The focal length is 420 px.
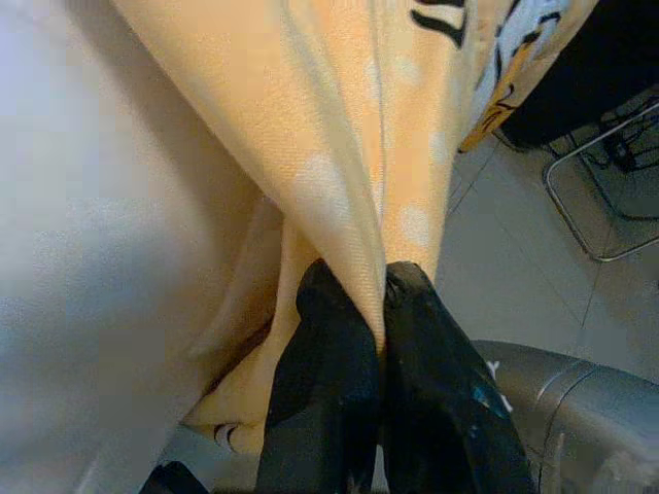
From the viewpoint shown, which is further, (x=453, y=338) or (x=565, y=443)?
(x=565, y=443)

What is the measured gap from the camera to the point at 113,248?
9.3 centimetres

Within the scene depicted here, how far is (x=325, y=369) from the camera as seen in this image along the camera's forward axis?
2.41 inches

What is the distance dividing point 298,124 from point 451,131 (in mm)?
72

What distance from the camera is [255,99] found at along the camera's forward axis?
0.210ft

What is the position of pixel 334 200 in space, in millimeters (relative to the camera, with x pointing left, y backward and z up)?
(0, -66, 8)

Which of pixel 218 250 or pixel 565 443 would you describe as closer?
pixel 218 250

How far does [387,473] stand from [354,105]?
7.2 cm

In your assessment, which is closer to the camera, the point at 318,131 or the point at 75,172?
the point at 318,131

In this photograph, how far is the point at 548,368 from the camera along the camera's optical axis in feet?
0.995

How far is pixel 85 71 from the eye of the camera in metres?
0.087

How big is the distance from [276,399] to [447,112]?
0.096 metres

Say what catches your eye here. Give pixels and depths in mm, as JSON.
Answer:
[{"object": "cloth", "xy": [351, 206], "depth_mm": 68}]

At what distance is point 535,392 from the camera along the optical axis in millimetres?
291

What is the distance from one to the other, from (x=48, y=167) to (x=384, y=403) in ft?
0.268

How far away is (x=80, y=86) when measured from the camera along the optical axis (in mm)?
88

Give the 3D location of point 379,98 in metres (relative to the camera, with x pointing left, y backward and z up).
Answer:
(-0.011, -0.100, 0.036)

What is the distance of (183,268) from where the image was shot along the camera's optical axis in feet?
0.338
